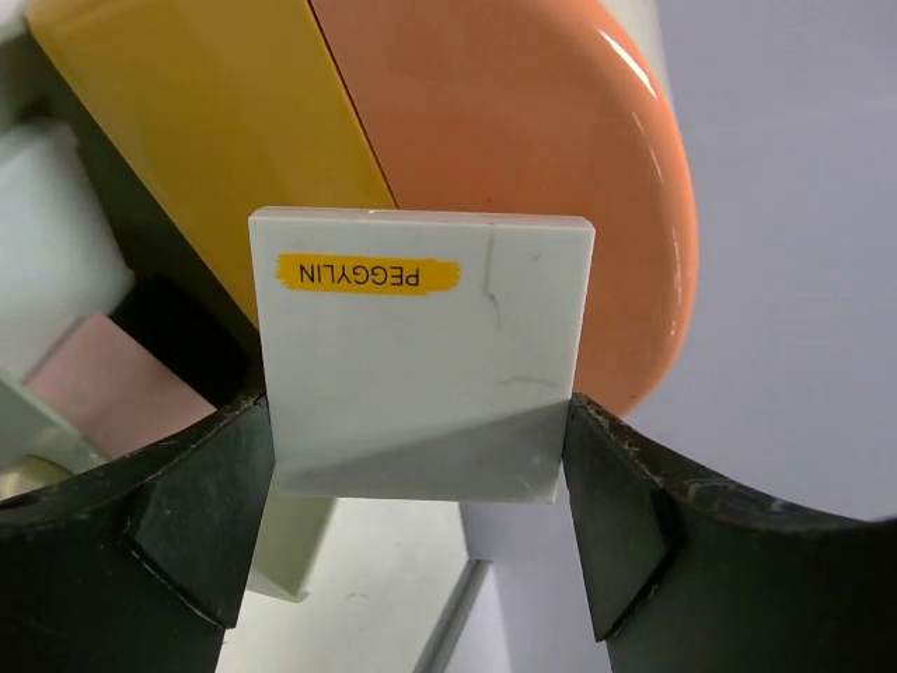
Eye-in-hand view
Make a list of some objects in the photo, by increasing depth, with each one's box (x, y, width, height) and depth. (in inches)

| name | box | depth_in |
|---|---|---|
| orange rounded object | [313, 0, 385, 412] | 5.4 |
| white plastic container | [0, 122, 132, 257] | 7.6 |
| pink block | [27, 314, 187, 144] | 7.9 |
| black object | [111, 275, 140, 132] | 9.3 |

